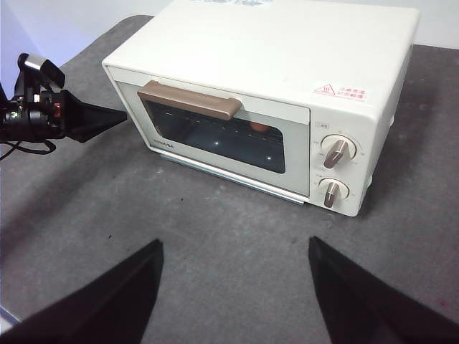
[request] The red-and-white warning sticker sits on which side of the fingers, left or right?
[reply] right
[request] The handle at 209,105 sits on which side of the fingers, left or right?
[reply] left
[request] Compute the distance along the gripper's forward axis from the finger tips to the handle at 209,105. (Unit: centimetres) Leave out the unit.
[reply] 25.9
